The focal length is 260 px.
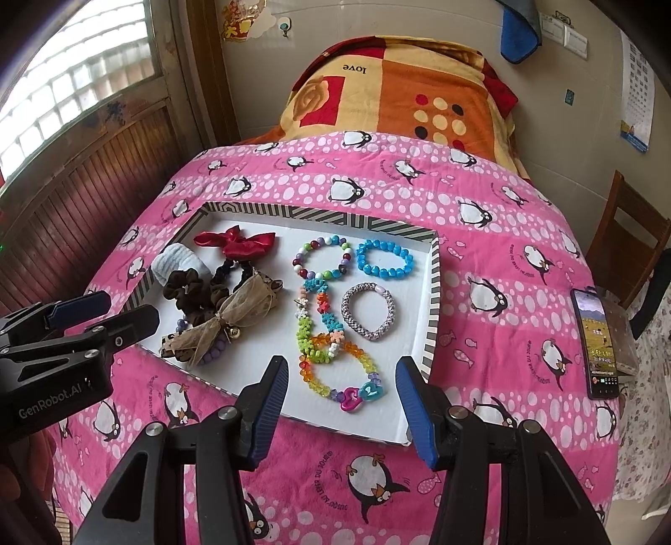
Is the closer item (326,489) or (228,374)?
(326,489)

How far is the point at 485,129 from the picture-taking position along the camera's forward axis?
0.39 m

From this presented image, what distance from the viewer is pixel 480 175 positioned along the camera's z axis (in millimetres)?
362

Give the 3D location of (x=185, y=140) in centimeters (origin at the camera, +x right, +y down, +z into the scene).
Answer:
(-45.1, -46.6, 56.1)

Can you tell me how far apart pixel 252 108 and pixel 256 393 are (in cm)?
88.8

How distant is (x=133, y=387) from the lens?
21.1 cm

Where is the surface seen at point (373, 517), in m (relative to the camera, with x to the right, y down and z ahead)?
(0.029, 0.174, 0.149)

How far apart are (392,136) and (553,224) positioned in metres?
0.32

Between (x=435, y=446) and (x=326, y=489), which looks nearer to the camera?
(x=435, y=446)

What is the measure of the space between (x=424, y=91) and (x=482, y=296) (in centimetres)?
46.4

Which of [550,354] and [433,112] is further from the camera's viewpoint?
[433,112]

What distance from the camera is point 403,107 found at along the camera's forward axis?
16.24 inches

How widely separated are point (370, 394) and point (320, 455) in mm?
66

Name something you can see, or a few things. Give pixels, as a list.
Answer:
- flower-bead strand [318, 318]

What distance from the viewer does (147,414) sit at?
0.20 m

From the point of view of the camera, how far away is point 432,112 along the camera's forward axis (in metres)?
0.40

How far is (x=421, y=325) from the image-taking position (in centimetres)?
24.2

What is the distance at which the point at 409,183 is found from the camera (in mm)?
364
